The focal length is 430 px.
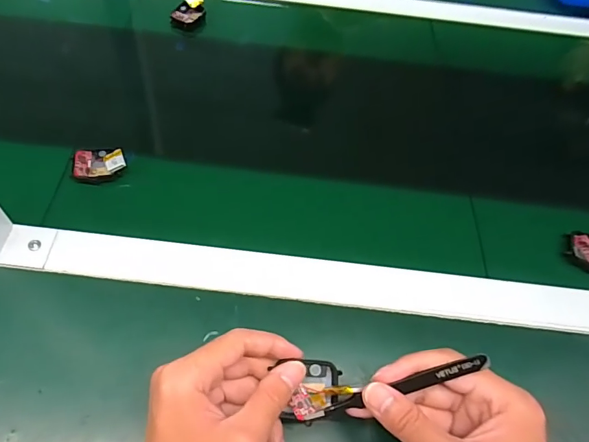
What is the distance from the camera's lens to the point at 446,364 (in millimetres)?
283

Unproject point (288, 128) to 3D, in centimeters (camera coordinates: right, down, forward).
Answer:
(-2.2, -26.5, 122.2)

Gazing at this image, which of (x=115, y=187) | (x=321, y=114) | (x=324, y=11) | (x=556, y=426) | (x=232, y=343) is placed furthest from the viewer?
(x=321, y=114)

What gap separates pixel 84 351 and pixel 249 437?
15.7 centimetres

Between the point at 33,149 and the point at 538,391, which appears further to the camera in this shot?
the point at 33,149

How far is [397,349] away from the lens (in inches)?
14.11

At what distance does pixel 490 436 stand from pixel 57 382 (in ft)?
0.951

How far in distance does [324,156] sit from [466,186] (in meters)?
0.403

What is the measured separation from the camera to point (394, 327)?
0.367 meters

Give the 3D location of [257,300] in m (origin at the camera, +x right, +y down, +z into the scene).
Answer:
(-0.032, 0.067, 0.358)

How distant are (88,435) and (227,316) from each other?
130mm

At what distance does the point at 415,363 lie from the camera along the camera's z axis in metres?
0.284

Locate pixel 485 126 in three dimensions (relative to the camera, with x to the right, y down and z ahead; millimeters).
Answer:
(506, -253, 1202)

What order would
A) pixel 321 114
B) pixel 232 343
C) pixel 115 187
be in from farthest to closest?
pixel 321 114
pixel 115 187
pixel 232 343

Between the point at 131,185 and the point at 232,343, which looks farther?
the point at 131,185

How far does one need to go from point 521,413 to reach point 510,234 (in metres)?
0.266

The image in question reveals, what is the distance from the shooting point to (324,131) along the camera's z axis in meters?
1.196

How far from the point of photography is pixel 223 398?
28.0 cm

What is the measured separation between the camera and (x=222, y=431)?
0.238 m

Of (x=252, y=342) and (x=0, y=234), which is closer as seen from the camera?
(x=252, y=342)

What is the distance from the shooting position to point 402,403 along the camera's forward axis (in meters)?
0.269

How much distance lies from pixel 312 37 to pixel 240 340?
962mm

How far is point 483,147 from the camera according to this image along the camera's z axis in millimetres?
1200
